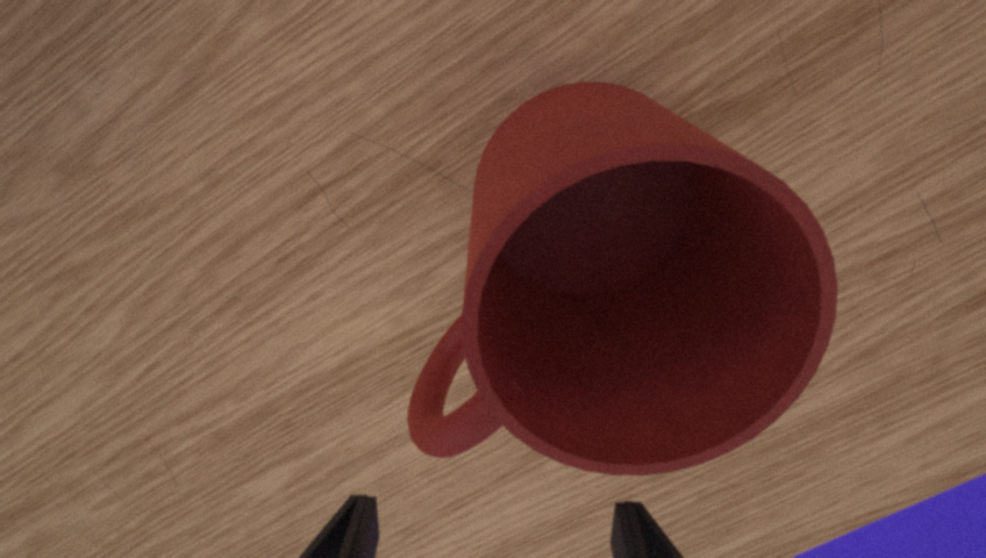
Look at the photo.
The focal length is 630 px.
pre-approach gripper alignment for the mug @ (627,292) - Right: 0.042 meters and up: 0.003 meters.
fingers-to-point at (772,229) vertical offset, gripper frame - Up: 0.047 meters.
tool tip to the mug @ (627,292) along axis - 0.096 meters.
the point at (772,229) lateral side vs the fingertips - Right.
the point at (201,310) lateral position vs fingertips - Left: 0.104 meters.
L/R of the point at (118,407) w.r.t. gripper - Left.
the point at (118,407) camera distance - 0.238 meters.
